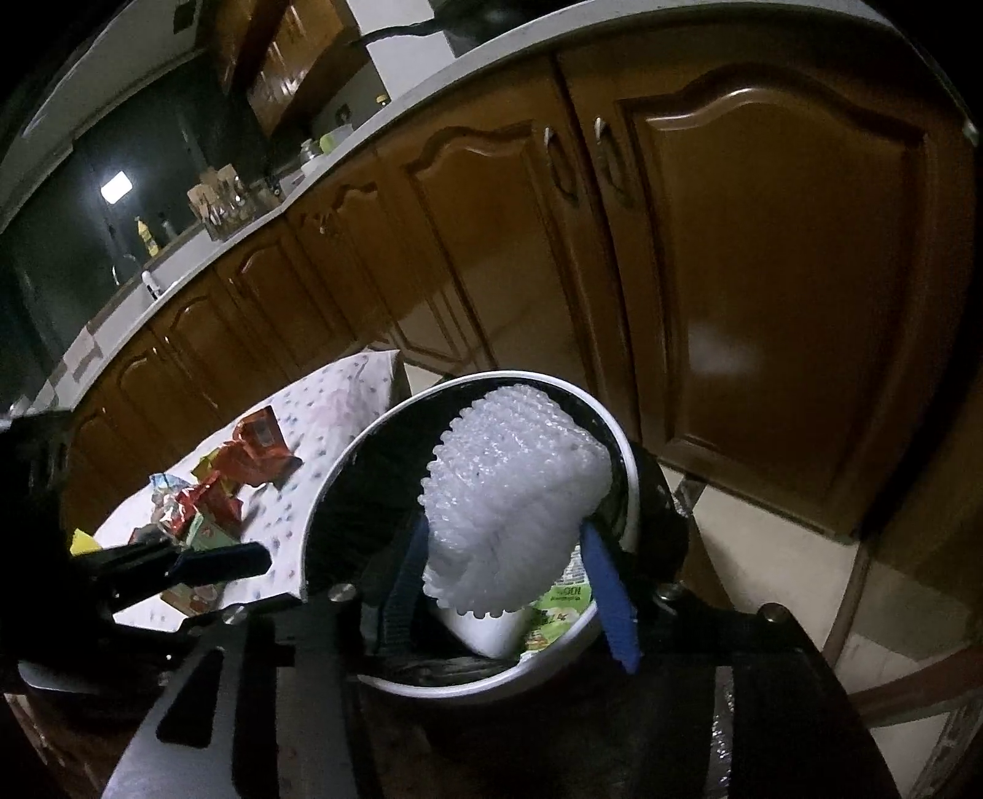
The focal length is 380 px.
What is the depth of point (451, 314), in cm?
85.0
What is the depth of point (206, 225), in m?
1.154
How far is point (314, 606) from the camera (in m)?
0.073
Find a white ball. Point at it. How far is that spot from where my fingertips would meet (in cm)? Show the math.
Where the fingertips would meet: pixel (503, 526), depth: about 12.9 cm
White ball: pixel (513, 484), depth: about 12.4 cm
Forward = object depth - fingertip depth = 12.4 - 12.9 = -0.5 cm
Right of the fingertips: about 0.3 cm
Down from the fingertips: about -1.6 cm
Total distance = sqrt(forward^2 + right^2 + down^2) = sqrt((-0.5)^2 + 0.3^2 + (-1.6)^2) = 1.7 cm
